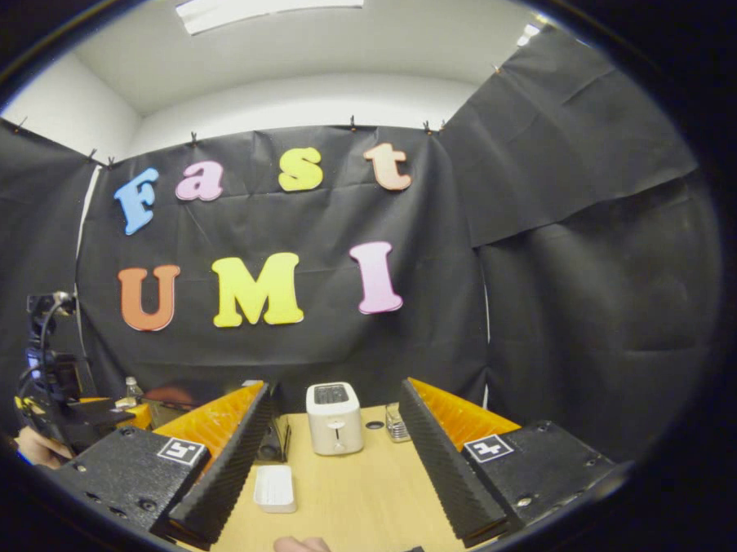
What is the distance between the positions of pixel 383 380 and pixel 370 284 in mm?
430

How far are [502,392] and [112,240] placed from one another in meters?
1.864

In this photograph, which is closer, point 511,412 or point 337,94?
point 511,412

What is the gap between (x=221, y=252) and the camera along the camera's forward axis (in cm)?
91.1

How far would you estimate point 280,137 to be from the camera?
101.4 centimetres

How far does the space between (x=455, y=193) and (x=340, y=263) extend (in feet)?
2.179

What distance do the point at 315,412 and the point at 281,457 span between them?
0.531ft

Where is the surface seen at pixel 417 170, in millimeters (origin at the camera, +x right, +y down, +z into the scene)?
(244, -548, 1116)

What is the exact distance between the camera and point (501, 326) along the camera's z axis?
979 mm

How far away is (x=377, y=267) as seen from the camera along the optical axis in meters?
1.019

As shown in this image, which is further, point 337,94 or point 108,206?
point 337,94

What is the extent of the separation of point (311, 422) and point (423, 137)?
1.457 metres

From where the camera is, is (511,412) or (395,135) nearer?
(511,412)

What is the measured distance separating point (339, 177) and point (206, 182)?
590 mm

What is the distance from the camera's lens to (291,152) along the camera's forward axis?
101.8cm

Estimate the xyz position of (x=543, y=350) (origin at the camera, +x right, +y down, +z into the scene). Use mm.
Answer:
(639, 285, 747)

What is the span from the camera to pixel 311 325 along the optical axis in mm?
943

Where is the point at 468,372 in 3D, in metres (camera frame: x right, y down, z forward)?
(0.462, 0.471, 1.034)

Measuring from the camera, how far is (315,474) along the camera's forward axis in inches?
16.64

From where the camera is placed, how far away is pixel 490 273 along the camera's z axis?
104.6 centimetres

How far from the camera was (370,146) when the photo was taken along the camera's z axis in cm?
111.6
